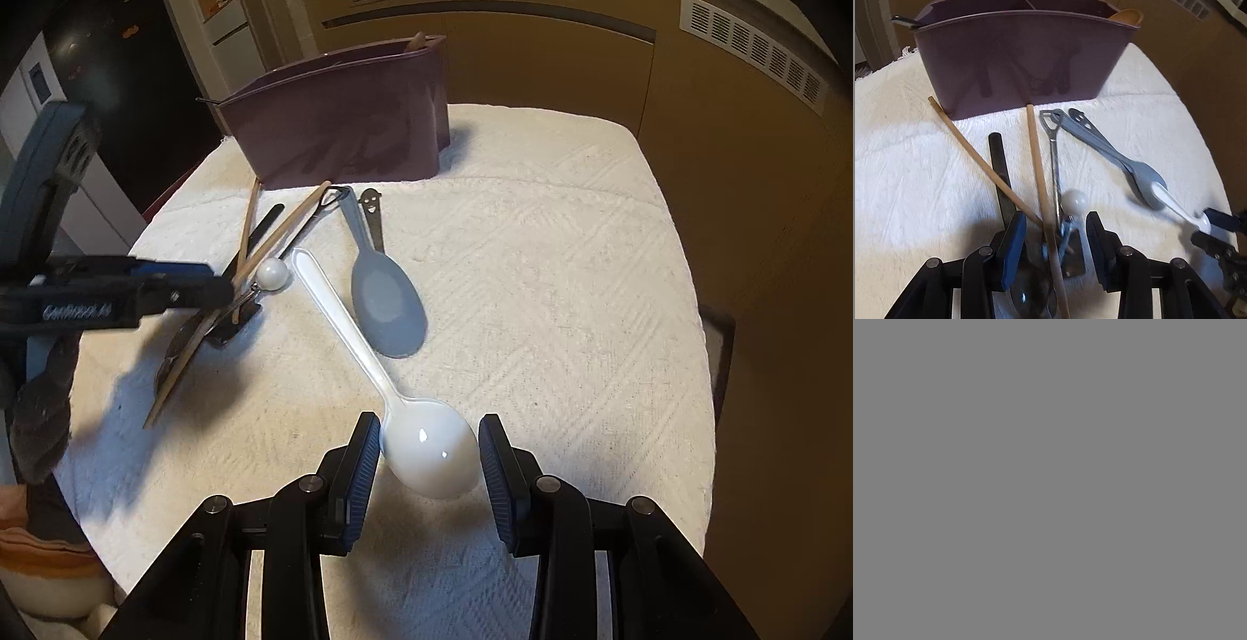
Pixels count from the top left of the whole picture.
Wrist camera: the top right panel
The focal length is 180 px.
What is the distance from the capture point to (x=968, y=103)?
5.92 inches

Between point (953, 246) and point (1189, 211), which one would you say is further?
point (1189, 211)

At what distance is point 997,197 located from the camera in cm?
14.2

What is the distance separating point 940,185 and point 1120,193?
16.5 cm

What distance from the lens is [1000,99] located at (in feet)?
0.529

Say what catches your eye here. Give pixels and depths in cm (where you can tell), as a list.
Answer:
- metal spoon (1034, 297): 11.1 cm
- purple caddy (1013, 55): 12.0 cm
- black handle (1000, 159): 15.5 cm
- white ball (1073, 201): 13.8 cm
- wooden spoon (1126, 16)

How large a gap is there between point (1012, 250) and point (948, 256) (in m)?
0.078

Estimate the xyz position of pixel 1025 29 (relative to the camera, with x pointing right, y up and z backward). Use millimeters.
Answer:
(-18, 89, -102)

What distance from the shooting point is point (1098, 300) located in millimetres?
118

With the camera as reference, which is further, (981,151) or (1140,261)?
(981,151)

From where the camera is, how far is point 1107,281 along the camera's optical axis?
6.5 centimetres

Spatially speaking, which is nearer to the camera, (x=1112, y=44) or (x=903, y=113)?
(x=1112, y=44)

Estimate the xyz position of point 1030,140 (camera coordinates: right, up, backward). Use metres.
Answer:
(-0.019, 0.018, -0.169)

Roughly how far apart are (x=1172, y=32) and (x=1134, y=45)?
0.380m

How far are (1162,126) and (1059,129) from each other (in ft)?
0.495

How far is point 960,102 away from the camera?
5.70 inches

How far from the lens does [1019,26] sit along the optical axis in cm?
9.8

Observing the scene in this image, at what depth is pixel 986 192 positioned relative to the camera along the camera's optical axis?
0.143 meters
